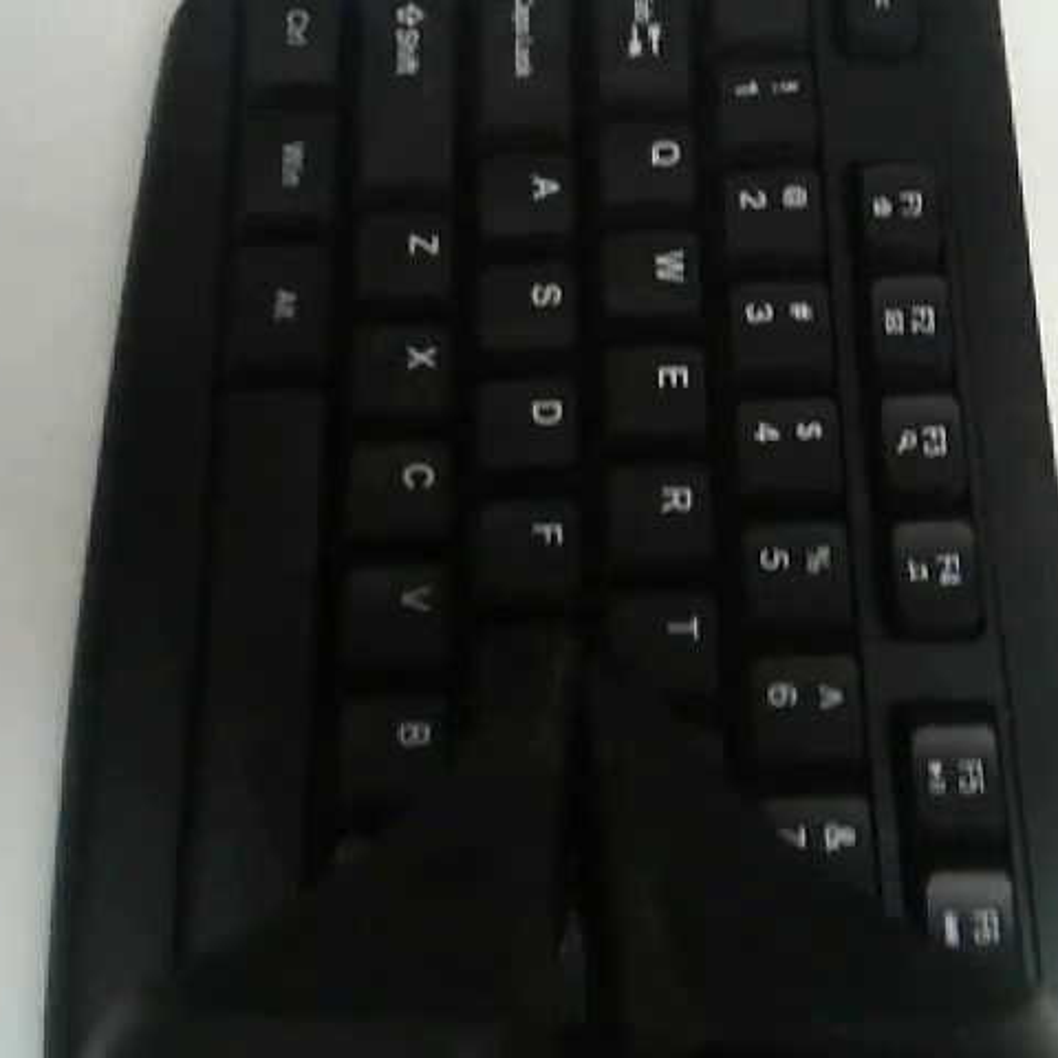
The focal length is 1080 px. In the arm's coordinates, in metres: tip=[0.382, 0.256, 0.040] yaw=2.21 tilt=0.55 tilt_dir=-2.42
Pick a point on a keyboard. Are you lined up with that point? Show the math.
Keyboard: at (605, 320)
Where the gripper would land: (581, 771)
Error right in the picture: about 0.003 m
Error up in the picture: about 0.065 m
Picture right, in the arm's axes = (cos(yaw), sin(yaw)) = (cos(2.21), sin(2.21)) = (-0.597, 0.803)
Picture up, in the arm's axes = (-sin(yaw), cos(yaw)) = (-0.803, -0.597)
Move = error right * picture right + error up * picture up = 0.003 * (-0.597, 0.803) + 0.065 * (-0.803, -0.597) = (-0.054, -0.036) m
New position = tip + move = (0.382, 0.256) + (-0.054, -0.036) = (0.328, 0.220) m
Length of the move = sqrt((-0.054)^2 + (-0.036)^2) = 0.065 m
Lined up (within 0.02 m)? 0.065 >= 0.02, so no
